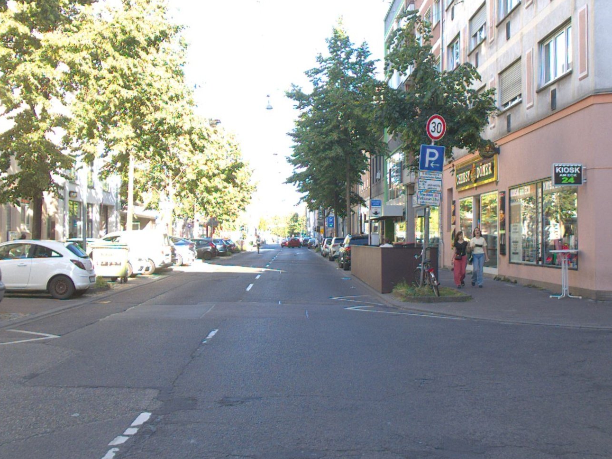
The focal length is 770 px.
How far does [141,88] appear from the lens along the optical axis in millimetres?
23715

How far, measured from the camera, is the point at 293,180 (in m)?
58.9

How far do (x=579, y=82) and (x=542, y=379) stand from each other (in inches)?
460

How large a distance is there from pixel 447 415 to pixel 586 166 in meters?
12.8

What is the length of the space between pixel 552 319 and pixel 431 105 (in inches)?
261

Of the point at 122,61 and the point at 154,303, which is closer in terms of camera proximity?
the point at 154,303

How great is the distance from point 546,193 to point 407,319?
25.0 ft

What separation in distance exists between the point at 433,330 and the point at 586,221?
6610mm

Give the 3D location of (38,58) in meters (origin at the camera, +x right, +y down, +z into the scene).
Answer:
(-7.40, -4.50, 21.23)

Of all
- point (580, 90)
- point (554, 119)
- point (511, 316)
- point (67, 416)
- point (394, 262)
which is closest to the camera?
point (67, 416)

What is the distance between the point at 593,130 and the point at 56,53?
45.3 ft

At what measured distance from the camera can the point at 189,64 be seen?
118 feet

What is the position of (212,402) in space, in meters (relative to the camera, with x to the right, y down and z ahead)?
(-0.91, 1.61, 7.51)

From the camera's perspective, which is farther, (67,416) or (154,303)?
(154,303)

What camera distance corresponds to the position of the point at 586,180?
18.0 m

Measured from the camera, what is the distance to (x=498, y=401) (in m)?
7.50

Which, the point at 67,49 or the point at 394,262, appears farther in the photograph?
the point at 394,262

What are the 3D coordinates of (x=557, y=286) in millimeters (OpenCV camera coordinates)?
(6594, 1412, 20015)

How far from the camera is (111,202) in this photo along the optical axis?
52.2 meters

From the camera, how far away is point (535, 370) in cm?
927

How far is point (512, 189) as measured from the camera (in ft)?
78.0

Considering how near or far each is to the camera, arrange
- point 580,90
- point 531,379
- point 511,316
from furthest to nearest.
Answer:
point 580,90 > point 511,316 > point 531,379

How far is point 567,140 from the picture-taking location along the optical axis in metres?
19.3
